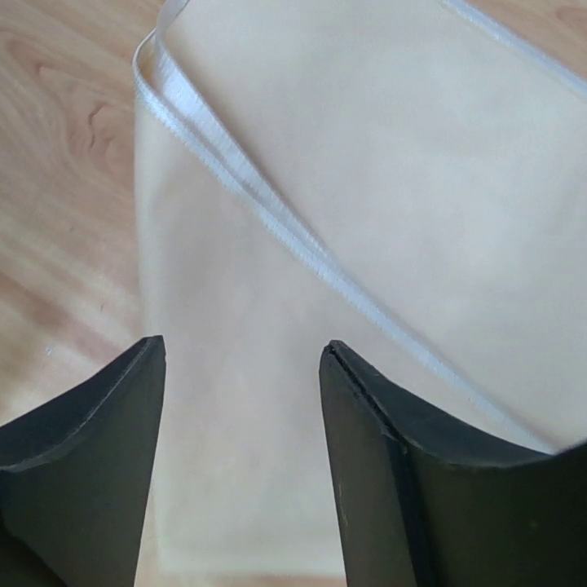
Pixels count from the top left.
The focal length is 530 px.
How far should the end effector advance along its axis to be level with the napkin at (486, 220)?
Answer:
around 110mm
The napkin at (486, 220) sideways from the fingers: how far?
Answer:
121mm to the right
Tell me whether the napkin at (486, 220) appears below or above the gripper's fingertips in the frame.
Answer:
above
